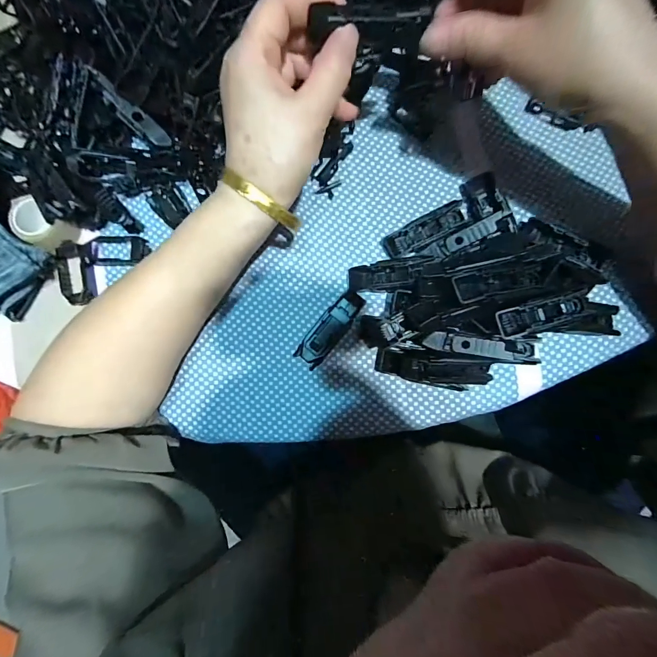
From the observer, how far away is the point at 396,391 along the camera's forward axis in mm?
268

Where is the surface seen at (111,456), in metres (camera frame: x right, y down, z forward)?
(-0.129, 0.076, 0.207)

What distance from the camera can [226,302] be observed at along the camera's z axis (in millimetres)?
279

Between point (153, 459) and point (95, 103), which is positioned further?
point (95, 103)

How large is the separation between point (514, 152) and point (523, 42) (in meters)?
0.113

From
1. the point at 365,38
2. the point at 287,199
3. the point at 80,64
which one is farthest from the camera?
the point at 365,38

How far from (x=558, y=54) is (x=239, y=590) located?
31.2 centimetres

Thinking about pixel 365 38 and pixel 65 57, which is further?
pixel 365 38

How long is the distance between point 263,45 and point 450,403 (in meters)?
0.253

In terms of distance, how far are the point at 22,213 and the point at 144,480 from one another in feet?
0.718

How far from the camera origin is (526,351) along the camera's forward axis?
261 millimetres

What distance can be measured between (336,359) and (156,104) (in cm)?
23.4

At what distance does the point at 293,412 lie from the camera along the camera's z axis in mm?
271

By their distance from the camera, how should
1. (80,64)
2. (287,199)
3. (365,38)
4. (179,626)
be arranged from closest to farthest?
1. (179,626)
2. (287,199)
3. (80,64)
4. (365,38)

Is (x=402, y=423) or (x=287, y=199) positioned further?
(x=402, y=423)

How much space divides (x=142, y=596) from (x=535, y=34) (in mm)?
333

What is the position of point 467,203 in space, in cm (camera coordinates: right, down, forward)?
(10.9, -9.9, 27.4)

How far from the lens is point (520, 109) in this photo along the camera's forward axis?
0.275 metres

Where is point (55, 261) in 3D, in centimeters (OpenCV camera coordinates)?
(-21.4, -5.2, 27.3)

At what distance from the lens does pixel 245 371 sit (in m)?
0.274

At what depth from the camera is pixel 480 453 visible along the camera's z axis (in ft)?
0.982

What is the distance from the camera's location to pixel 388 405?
267mm

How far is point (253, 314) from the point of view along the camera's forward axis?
10.88 inches
